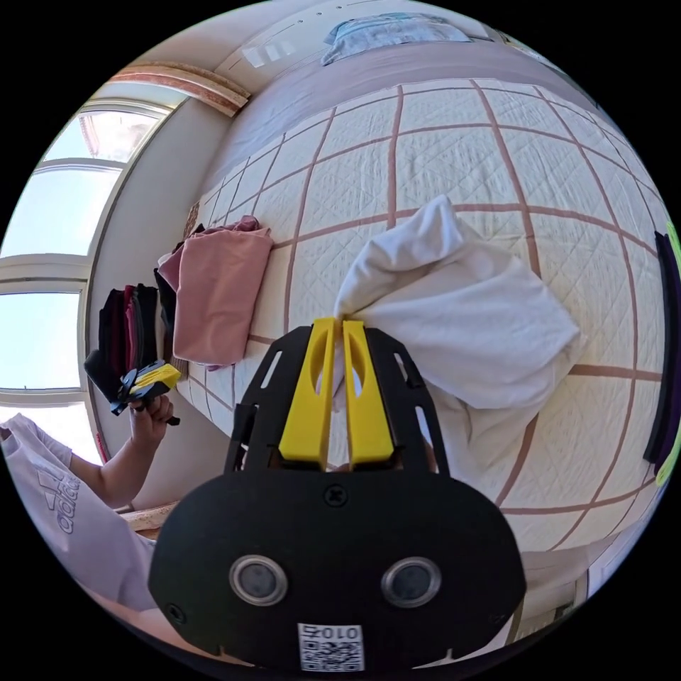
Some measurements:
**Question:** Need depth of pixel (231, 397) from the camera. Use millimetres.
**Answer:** 412 mm

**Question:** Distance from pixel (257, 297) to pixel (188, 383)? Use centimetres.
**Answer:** 51.5 cm

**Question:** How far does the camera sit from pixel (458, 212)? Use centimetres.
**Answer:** 17.8 cm

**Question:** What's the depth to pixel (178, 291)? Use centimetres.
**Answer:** 26.7 cm

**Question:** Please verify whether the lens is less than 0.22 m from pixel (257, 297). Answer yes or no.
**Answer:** no

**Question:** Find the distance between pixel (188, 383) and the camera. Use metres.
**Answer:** 0.598 m

